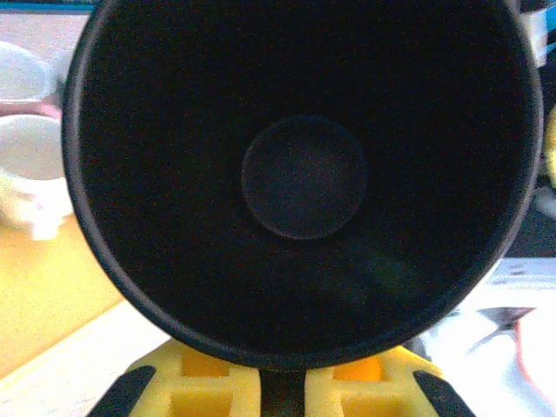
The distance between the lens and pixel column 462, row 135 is 2.9 inches.
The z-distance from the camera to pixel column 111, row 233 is 2.5 inches.
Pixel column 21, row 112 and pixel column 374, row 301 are 14.4 inches apart.
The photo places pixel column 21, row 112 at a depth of 12.2 inches.
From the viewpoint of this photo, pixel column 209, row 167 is 4.3 inches away.
